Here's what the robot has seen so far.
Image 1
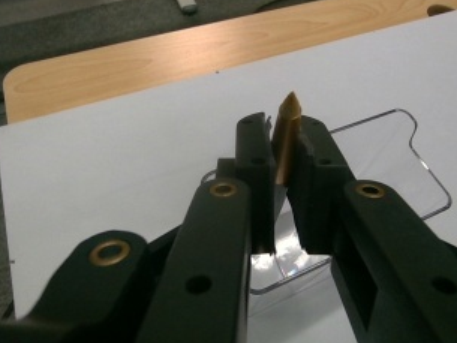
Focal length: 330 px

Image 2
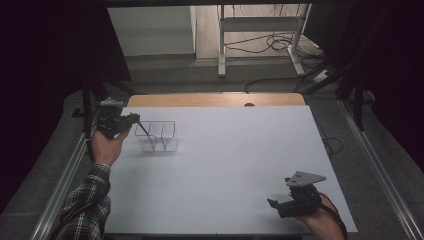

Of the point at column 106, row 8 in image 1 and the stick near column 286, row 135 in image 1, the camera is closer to the stick near column 286, row 135 in image 1.
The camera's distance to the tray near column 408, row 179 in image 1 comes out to 7.6 inches.
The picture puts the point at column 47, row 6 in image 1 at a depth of 54.5 inches.
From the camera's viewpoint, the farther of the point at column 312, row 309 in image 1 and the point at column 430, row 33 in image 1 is the point at column 430, row 33 in image 1.
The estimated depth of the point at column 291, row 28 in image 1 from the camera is 15.9 inches.
